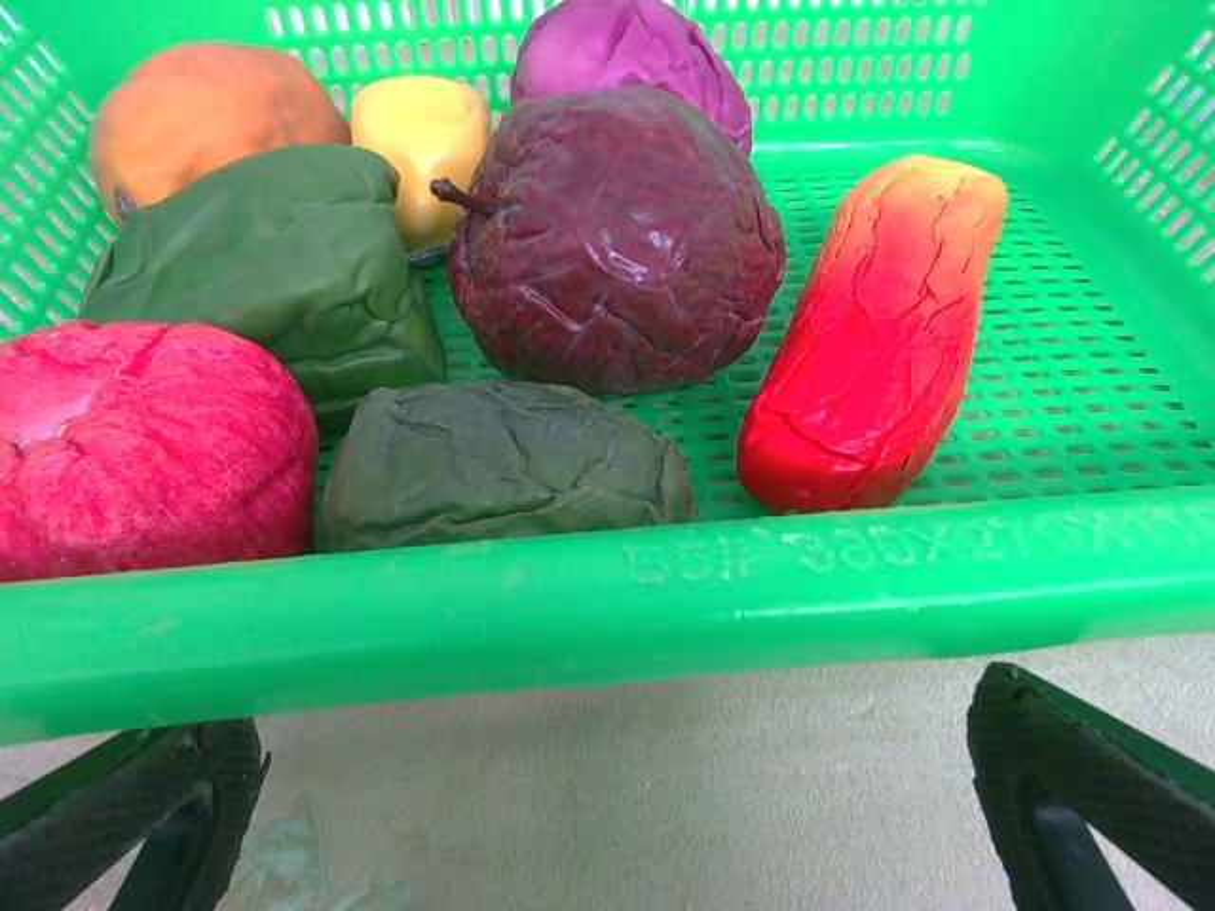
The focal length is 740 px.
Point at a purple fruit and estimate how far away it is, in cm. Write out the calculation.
Position in the image: (589, 46)
Opposite edges: (525, 37), (736, 84)
Apparent size = sqrt((736 - 525)^2 + (84 - 37)^2) = 216 px
Physical size ≈ 6.2 cm
Distance from the camera = focal length * physical size / apparent size = 740 * 6.2 / 216 = 21.2 cm
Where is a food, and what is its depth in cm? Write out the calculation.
Position in the image: (849, 416)
Opposite edges: (799, 305), (965, 380)
Apparent size = sqrt((965 - 799)^2 + (380 - 305)^2) = 182 px
Physical size ≈ 4.1 cm
Distance from the camera = focal length * physical size / apparent size = 740 * 4.1 / 182 = 16.7 cm
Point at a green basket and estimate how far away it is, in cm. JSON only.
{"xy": [1056, 522], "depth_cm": 7.9}
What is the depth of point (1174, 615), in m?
0.078
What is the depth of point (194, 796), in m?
0.083
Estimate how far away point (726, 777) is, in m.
0.151
